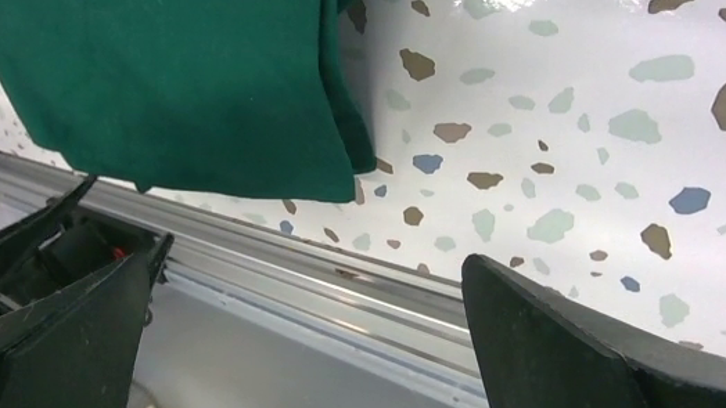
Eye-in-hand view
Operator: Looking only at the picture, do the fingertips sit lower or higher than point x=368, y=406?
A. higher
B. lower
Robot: A
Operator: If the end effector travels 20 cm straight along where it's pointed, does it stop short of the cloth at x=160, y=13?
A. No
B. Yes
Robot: A
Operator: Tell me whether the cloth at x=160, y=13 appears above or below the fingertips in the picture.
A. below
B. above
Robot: B
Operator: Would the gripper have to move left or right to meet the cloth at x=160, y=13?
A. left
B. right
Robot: A
